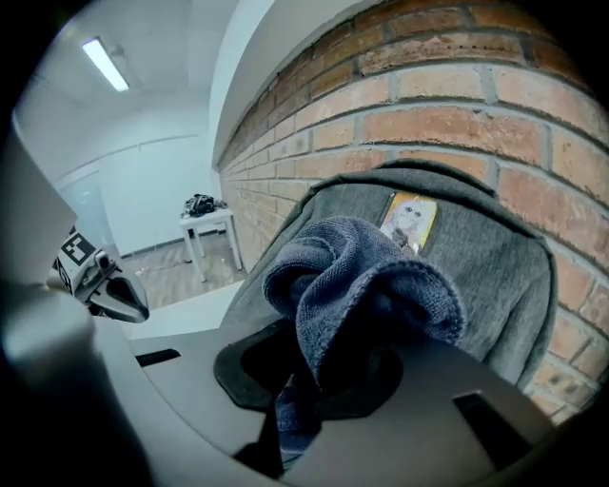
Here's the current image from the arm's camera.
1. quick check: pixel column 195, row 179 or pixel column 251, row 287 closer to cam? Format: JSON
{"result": "pixel column 251, row 287"}
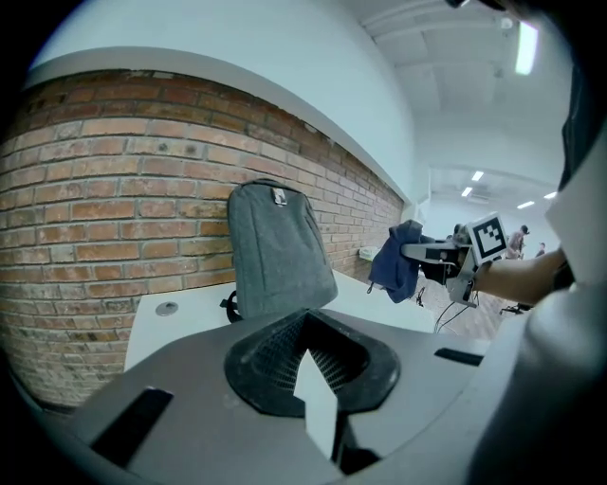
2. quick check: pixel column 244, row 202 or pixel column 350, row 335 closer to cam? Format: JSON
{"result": "pixel column 350, row 335"}
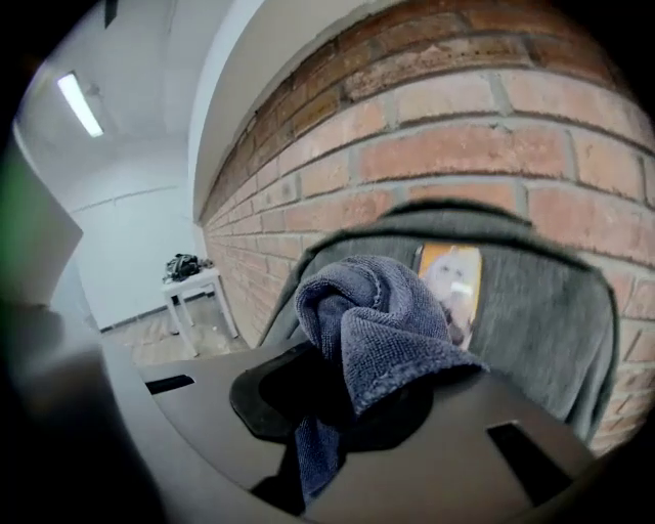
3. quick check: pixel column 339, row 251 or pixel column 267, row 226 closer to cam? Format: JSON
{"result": "pixel column 339, row 251"}
